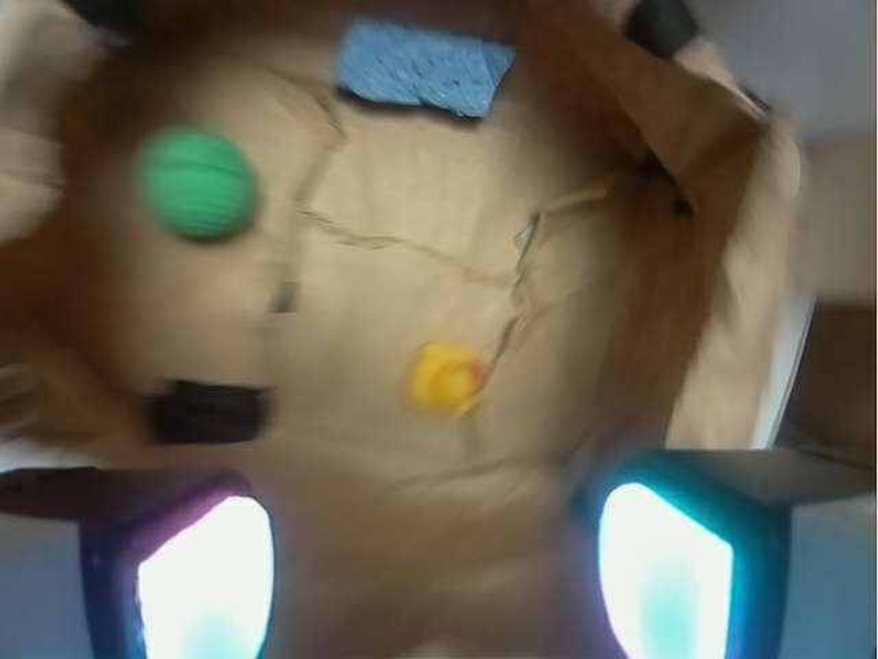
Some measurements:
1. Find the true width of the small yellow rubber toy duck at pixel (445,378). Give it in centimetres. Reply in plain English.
The estimated width of the small yellow rubber toy duck at pixel (445,378) is 3.4 cm.
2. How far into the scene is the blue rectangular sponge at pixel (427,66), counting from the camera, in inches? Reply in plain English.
In this image, the depth of the blue rectangular sponge at pixel (427,66) is roughly 7.2 in.
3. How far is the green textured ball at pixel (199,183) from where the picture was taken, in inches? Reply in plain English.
From the lens, the green textured ball at pixel (199,183) is about 6.2 in away.
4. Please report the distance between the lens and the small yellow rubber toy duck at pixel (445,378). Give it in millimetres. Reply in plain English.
Looking through the camera, the small yellow rubber toy duck at pixel (445,378) is about 219 mm away.
